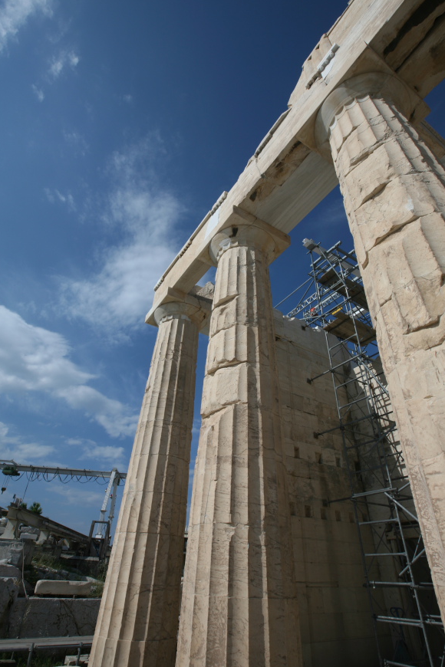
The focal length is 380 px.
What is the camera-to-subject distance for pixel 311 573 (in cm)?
991

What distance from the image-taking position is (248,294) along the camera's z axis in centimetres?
746

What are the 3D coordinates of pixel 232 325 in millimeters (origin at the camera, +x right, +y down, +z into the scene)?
(192, -158, 7004)

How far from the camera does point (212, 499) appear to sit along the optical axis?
18.0ft

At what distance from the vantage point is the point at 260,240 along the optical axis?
338 inches

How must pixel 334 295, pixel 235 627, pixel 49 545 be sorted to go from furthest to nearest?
1. pixel 49 545
2. pixel 334 295
3. pixel 235 627

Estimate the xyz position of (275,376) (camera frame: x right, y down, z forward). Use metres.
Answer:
(0.93, 0.74, 6.76)

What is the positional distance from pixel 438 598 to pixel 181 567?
6772mm

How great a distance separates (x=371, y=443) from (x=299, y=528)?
417 cm

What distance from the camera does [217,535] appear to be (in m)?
5.17

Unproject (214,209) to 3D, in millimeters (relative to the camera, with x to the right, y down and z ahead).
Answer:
(-219, -3392, 10235)

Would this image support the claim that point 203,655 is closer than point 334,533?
Yes

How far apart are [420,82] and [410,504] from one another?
1089 centimetres

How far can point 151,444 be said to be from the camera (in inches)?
362

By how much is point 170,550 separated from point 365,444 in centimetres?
687

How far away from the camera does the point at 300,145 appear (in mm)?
7288

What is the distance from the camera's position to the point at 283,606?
4.84 m

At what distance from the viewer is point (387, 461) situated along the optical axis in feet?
38.9

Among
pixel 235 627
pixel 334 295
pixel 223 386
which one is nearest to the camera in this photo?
pixel 235 627

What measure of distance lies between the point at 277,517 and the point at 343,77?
21.9 feet

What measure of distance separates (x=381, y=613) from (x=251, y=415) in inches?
350

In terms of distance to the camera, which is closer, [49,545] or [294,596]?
[294,596]

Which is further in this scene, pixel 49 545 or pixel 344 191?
pixel 49 545
